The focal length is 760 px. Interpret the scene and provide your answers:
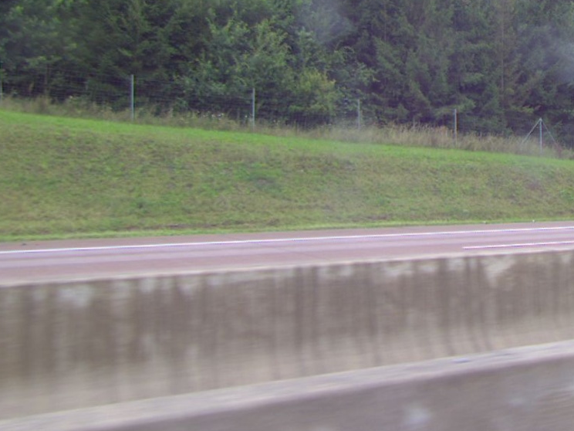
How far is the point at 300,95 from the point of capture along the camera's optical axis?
36.3 m

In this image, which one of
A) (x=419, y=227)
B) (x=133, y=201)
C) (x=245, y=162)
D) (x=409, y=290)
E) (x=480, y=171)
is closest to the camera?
(x=409, y=290)

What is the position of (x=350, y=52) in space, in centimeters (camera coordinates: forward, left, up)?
(4152, -352, 858)

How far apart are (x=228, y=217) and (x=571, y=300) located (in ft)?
64.2

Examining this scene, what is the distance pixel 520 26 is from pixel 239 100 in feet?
59.3

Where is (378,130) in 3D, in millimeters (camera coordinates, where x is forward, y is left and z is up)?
(35679, -4335, 3843)

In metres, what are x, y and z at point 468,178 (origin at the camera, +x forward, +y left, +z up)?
(30.06, -7.35, 1.42)

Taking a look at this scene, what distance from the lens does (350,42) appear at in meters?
40.9

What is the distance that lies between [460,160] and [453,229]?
1395 centimetres

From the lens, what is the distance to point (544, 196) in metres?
29.9

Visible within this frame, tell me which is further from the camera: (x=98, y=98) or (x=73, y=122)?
(x=98, y=98)

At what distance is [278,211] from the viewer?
25115 mm

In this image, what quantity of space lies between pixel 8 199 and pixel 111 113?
1000cm

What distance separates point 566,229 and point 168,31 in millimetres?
24352

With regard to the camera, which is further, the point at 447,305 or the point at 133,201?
the point at 133,201

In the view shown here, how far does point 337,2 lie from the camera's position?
41.5m

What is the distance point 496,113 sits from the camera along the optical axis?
1616 inches

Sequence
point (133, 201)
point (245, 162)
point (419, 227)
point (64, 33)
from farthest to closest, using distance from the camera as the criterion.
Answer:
point (64, 33)
point (245, 162)
point (133, 201)
point (419, 227)

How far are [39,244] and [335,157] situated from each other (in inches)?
606

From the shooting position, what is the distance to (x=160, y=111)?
36.2 meters

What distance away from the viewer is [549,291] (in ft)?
16.8

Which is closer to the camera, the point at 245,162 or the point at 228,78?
the point at 245,162

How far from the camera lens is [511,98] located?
42.2 meters
